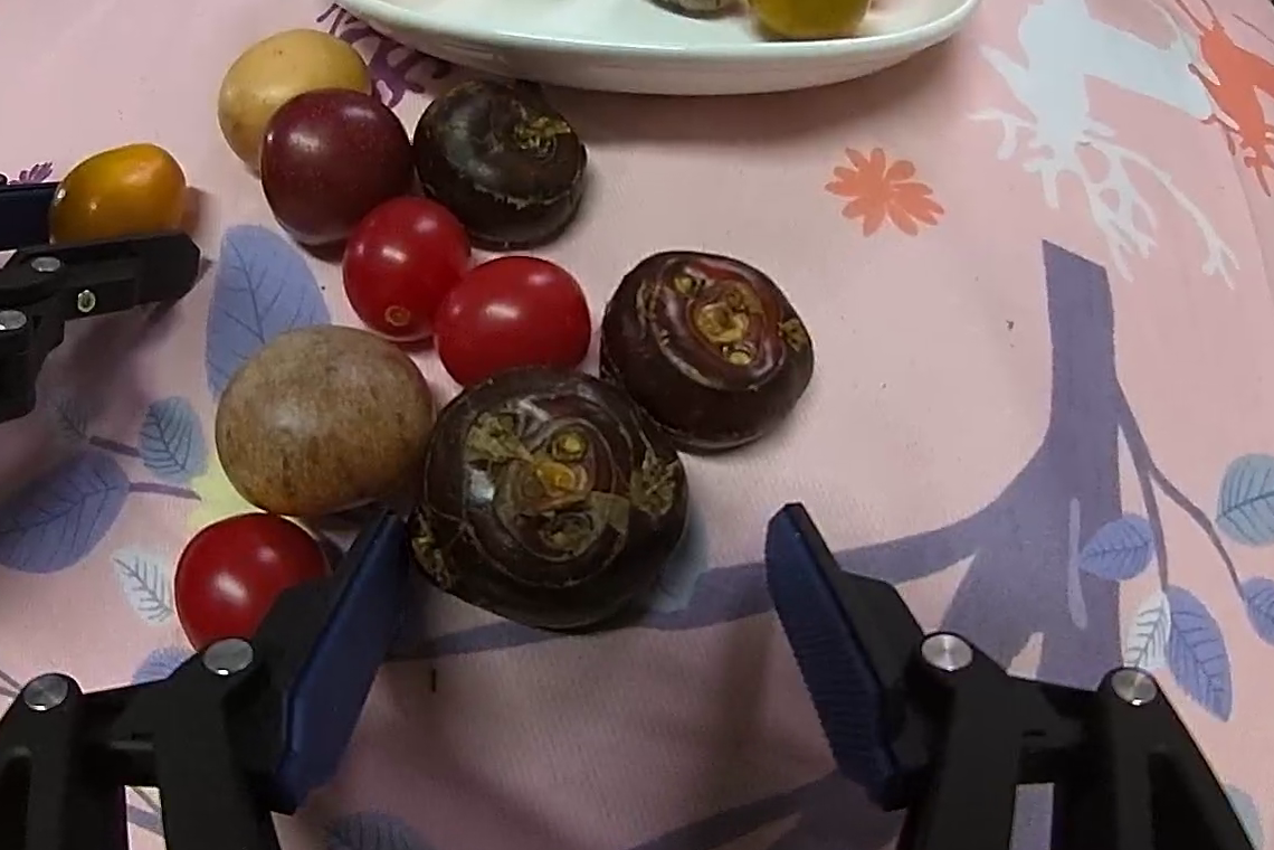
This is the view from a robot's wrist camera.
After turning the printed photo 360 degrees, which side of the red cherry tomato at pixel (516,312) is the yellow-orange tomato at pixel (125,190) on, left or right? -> left
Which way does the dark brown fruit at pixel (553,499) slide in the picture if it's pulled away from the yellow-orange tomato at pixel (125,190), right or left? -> right
